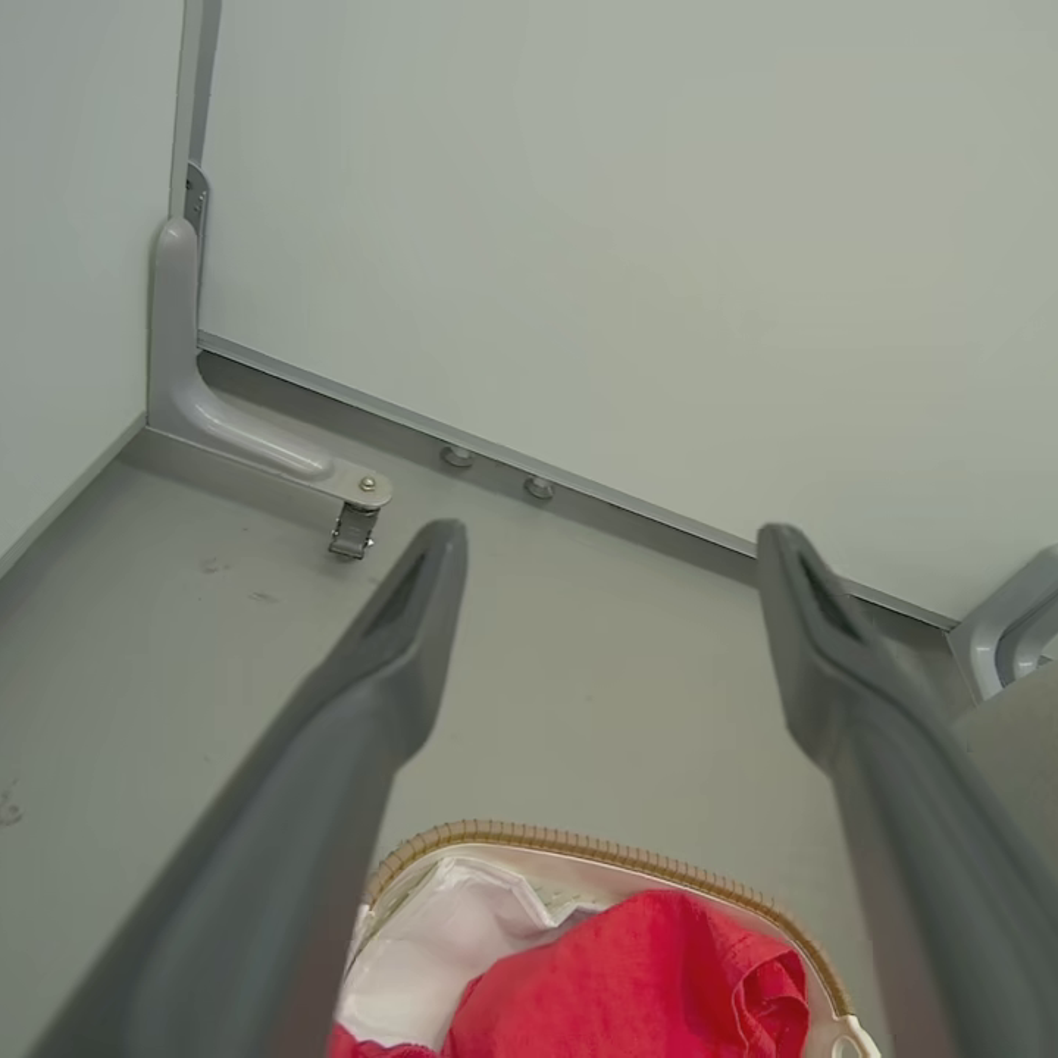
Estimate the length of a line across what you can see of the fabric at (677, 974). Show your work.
Actual span ≈ 18.4 cm
Endpoints: (485, 974), (803, 974)
Span in the image = 803 - 485 = 318 px
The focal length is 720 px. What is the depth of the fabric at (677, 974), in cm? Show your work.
Depth = focal length · actual span / span in the image = 720 · 18.4 / 318 = 41.7 cm
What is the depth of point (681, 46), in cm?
51.2
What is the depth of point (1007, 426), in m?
0.71
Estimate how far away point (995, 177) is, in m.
0.56
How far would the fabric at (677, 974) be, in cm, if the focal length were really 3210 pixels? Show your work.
Depth = focal length · actual span / span in the image = 3210 · 18.4 / 318 = 185.7 cm
